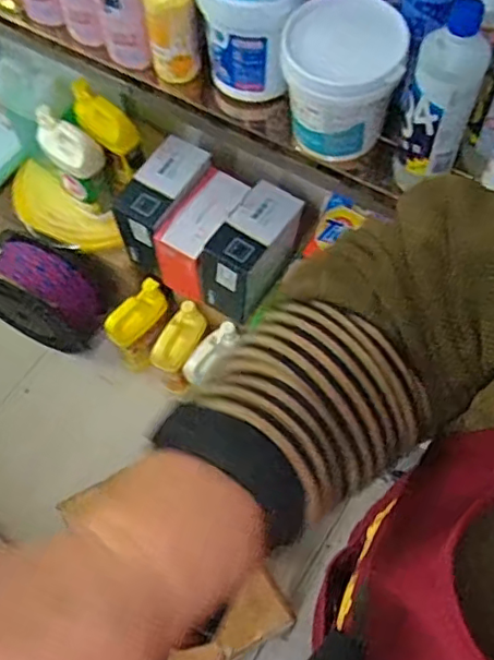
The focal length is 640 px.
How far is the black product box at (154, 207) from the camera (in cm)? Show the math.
Opposite edges: (194, 145), (136, 267)
True span ≈ 26.9 cm
Apparent span = √((194 - 136)² + (267 - 145)²) = 135 px
Distance from the camera = focal length × true span / apparent span = 640 × 26.9 / 135 = 127.5 cm
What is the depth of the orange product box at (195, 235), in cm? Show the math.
Opposite edges: (221, 171), (171, 290)
True span ≈ 25.3 cm
Apparent span = √((221 - 171)² + (290 - 171)²) = 129 px
Distance from the camera = focal length × true span / apparent span = 640 × 25.3 / 129 = 125.5 cm
